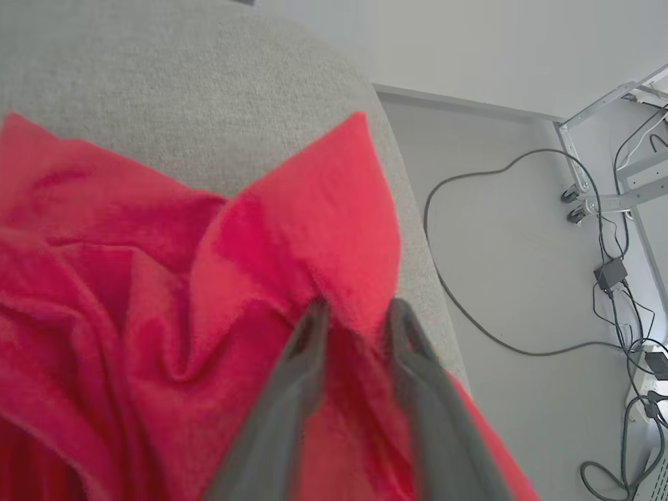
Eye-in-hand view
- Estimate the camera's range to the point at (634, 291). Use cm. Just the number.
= 93.4
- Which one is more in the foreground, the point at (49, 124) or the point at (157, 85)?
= point at (49, 124)
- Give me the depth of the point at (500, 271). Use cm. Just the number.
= 77.9
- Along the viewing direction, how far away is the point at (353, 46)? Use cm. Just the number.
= 63.6
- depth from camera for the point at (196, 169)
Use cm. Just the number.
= 21.0
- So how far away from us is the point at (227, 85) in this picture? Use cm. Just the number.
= 24.9
